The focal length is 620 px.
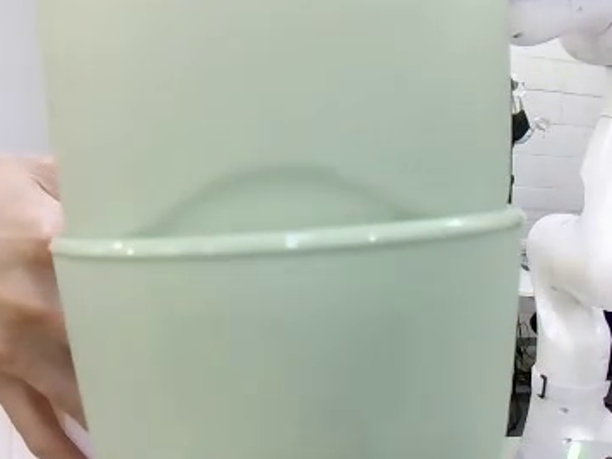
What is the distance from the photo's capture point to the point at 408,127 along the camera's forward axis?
0.07m

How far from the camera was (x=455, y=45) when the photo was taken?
0.247 feet

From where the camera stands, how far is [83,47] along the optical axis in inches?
2.96

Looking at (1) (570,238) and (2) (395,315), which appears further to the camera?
(1) (570,238)

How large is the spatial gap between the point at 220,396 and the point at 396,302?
0.02 meters

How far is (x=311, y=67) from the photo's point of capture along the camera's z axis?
6.9cm

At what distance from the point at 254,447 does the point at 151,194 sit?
3.4cm

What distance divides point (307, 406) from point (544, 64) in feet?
12.81

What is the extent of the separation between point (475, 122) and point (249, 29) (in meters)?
0.03

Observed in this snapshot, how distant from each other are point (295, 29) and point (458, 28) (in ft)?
0.07

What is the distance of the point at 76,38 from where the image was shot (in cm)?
7.6

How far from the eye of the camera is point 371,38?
0.228 feet

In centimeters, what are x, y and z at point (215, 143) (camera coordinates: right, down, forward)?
(-1.0, -1.0, 7.1)

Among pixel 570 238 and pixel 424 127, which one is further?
pixel 570 238

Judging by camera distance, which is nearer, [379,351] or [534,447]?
[379,351]

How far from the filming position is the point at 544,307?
2.810 feet

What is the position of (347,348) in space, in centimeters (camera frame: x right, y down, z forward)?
(0.5, 1.4, 7.2)

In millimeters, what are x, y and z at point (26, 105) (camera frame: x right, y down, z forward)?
(-1339, -631, 2780)

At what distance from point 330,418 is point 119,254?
0.108 feet

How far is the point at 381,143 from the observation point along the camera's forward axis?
7.2 centimetres

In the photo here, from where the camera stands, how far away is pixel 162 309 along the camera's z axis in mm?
73
